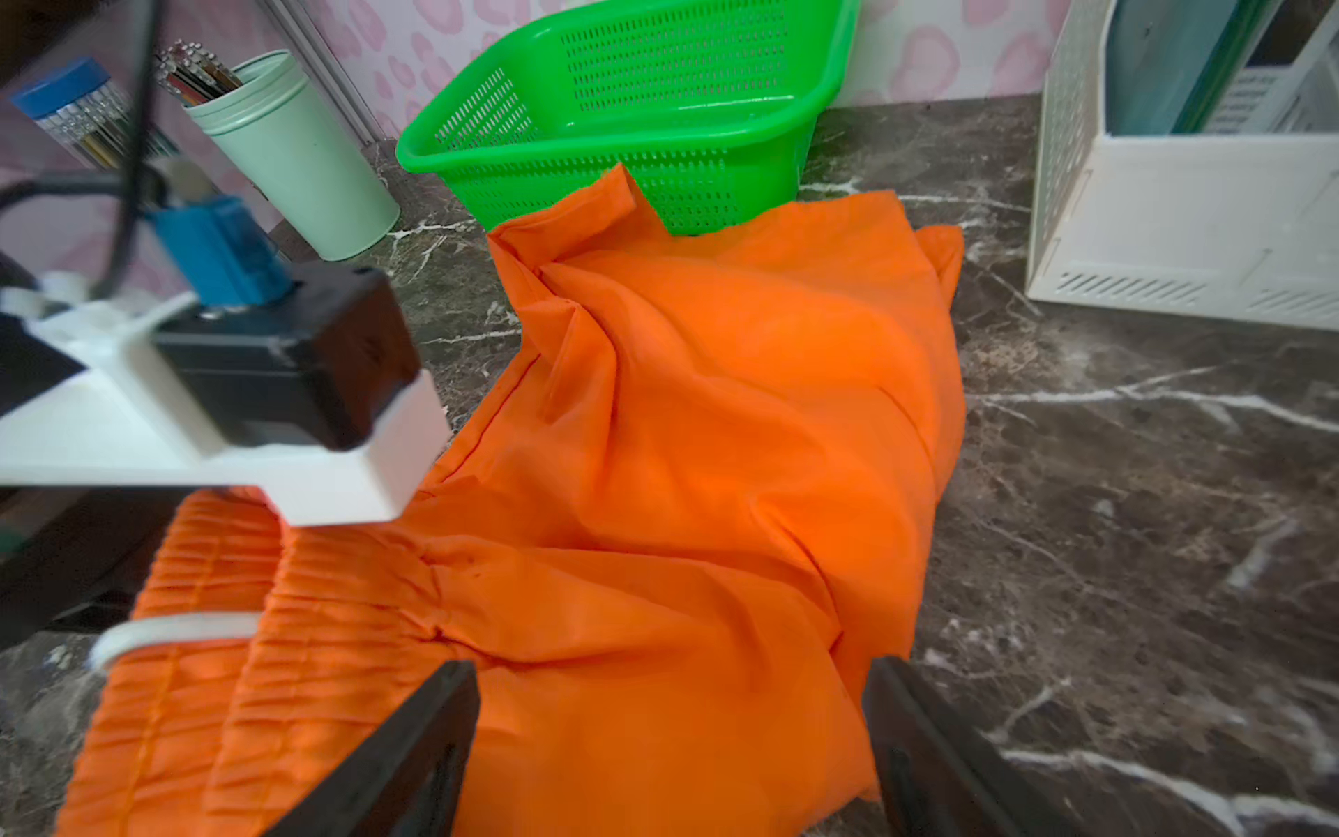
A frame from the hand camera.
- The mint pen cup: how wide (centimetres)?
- Something like 9.9 cm.
